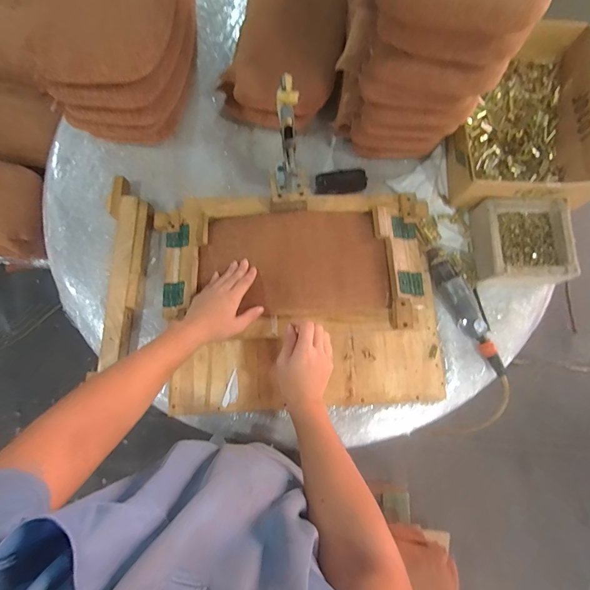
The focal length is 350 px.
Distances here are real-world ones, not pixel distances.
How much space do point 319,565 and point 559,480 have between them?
1.44 metres

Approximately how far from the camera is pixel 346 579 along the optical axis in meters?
0.35

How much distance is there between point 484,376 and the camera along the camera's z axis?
0.73 m

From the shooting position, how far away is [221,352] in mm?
702

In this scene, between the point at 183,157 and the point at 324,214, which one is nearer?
the point at 324,214

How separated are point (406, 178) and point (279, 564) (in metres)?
0.75

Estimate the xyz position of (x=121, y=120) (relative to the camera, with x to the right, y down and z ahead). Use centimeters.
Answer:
(-33.4, -33.6, 68.2)

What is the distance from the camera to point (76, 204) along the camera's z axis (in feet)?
2.56

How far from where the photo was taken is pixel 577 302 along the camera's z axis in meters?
1.65

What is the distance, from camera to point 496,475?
1.44 m

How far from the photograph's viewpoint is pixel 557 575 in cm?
131.2

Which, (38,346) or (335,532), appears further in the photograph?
(38,346)

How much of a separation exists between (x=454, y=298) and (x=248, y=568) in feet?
2.00

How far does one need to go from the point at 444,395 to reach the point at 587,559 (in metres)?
1.28

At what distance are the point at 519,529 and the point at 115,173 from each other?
1800 mm

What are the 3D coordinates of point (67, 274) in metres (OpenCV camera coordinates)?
(-0.481, -0.044, 0.749)

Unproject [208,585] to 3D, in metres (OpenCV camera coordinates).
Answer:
(-0.056, 0.187, 0.228)

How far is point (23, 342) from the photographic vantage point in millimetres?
1565

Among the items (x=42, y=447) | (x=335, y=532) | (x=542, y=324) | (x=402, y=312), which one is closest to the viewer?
(x=42, y=447)

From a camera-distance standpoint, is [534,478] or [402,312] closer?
[402,312]

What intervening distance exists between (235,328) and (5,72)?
1.23 m

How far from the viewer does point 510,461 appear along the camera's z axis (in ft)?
4.70

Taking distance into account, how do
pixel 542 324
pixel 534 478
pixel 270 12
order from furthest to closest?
pixel 542 324, pixel 534 478, pixel 270 12
